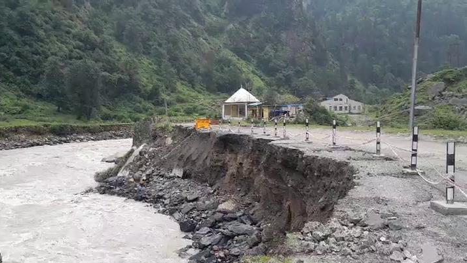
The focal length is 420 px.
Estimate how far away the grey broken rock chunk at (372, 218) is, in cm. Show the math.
Edges: (364, 215), (384, 225)
True size ≈ 36.2 cm
Size in the image = √((384 - 364)² + (225 - 215)²) = 22 px
Distance = focal length · true size / size in the image = 420 · 36.2 / 22 = 691.1 cm
